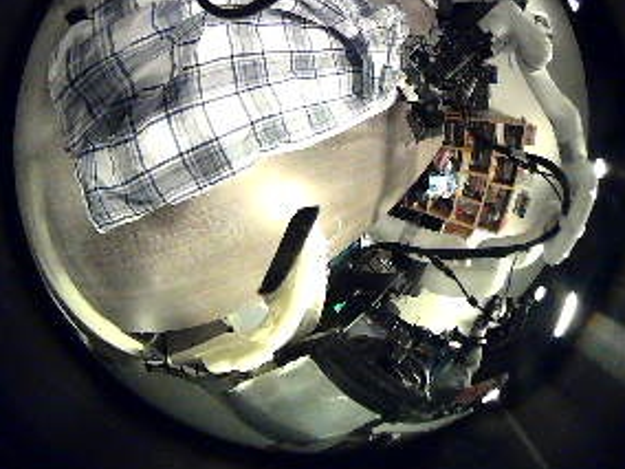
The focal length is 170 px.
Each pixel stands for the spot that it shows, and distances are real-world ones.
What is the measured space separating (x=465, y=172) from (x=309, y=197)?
240.4 centimetres

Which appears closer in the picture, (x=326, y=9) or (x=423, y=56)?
(x=326, y=9)

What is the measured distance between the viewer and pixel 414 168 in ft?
1.45

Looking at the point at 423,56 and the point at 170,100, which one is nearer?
the point at 170,100

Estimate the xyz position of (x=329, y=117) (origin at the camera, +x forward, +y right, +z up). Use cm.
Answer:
(16.1, 2.0, 13.3)

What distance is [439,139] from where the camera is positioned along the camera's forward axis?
544mm

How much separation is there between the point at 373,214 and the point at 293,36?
1.203 ft

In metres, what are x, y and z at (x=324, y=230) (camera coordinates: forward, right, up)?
(0.293, 0.020, 0.007)

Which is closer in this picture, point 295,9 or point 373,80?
point 295,9

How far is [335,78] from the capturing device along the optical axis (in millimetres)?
140

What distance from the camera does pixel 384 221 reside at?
1.668 feet

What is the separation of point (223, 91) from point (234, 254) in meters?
0.18

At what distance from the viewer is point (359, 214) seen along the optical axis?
34.1cm

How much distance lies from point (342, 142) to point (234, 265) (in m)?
0.23

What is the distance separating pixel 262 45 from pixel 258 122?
3.08 inches

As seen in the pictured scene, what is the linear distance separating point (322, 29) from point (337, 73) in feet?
0.20

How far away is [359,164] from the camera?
267 millimetres

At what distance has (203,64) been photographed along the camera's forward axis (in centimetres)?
6.5

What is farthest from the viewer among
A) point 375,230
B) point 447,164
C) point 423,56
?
point 447,164

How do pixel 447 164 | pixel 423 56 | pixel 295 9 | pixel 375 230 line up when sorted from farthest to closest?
pixel 447 164, pixel 375 230, pixel 423 56, pixel 295 9

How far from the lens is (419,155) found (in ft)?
1.42

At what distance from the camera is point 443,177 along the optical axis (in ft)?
4.11

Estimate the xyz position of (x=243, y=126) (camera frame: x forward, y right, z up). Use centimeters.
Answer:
(10.9, -5.9, 8.1)
